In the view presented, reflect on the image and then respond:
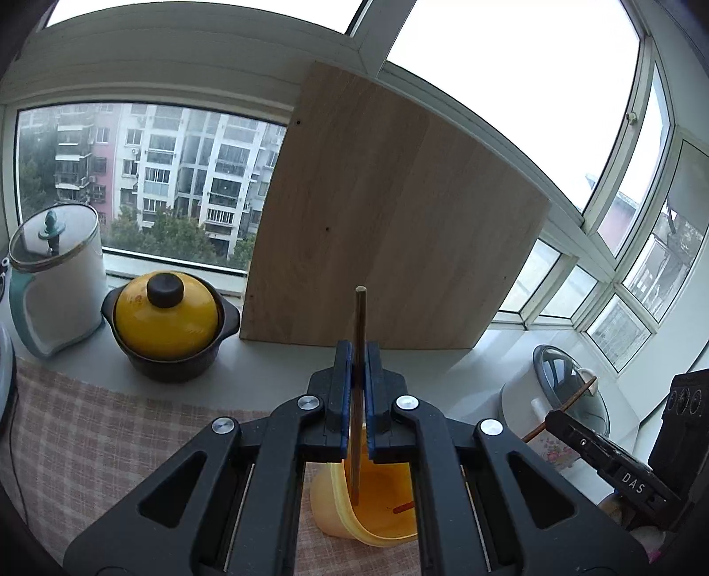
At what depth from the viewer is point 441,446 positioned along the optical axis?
0.060 metres

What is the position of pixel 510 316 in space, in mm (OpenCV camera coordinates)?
(552, 132, 860)

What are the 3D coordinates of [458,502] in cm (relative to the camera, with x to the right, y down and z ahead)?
(2.2, 4.8, 4.1)

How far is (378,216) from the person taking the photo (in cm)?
37.2

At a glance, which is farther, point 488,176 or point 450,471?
point 488,176

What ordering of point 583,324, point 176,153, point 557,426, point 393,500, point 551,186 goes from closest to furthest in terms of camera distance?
point 557,426, point 393,500, point 176,153, point 551,186, point 583,324

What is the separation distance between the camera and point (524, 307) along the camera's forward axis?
890 mm

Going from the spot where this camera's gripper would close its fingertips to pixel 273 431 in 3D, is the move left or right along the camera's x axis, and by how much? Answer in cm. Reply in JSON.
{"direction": "left", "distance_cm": 2.3}

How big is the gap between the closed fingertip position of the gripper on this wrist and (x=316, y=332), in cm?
32.7

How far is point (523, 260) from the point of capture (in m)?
0.534

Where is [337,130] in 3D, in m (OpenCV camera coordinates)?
(-0.022, -0.179, 0.295)

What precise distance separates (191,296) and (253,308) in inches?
3.99

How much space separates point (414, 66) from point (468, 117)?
13.4 centimetres

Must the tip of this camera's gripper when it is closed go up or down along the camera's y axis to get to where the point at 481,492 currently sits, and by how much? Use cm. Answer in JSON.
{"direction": "down", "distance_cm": 2.4}

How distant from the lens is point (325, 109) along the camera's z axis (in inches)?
10.87

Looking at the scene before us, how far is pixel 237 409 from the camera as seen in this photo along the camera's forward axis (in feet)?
1.001

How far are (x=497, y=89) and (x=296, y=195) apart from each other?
458 mm

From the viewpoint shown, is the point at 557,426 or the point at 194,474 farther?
the point at 557,426

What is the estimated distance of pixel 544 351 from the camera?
0.461 m

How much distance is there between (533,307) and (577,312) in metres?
0.712

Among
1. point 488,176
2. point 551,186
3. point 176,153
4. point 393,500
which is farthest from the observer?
point 551,186

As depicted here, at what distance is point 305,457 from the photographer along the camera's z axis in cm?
6.8

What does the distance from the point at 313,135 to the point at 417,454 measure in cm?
32.3

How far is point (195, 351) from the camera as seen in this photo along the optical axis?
0.276 meters

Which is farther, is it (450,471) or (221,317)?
(221,317)

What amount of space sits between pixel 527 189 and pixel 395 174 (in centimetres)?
29.4

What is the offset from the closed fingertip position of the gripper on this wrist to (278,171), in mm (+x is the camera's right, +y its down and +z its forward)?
(-93, -164, 170)
